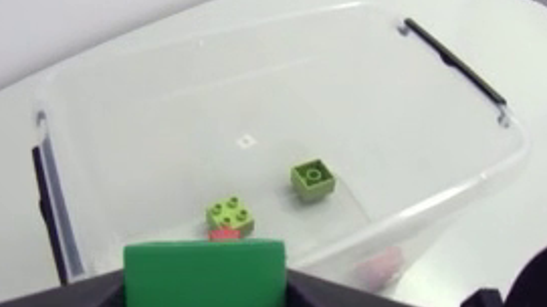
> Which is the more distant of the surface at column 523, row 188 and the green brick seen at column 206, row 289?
surface at column 523, row 188
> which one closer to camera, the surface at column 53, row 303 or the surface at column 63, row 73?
surface at column 53, row 303
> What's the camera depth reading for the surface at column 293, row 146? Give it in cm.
42
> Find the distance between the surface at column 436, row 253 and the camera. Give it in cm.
41
